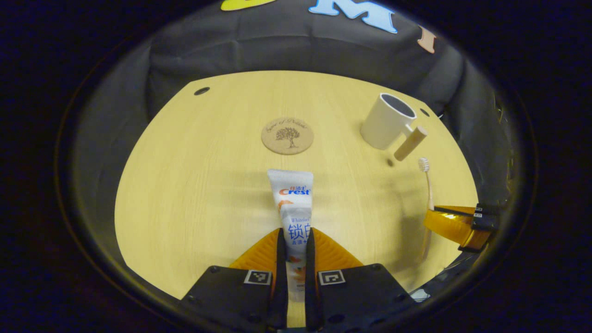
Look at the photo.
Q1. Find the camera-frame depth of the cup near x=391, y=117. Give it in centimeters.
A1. Roughly 19.9 centimeters.

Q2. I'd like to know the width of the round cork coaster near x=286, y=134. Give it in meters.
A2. Around 0.093 meters across.

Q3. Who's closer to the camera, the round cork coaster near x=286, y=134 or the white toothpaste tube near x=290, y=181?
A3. Looks like the white toothpaste tube.

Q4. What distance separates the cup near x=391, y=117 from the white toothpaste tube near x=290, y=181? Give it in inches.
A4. I get 8.4 inches.

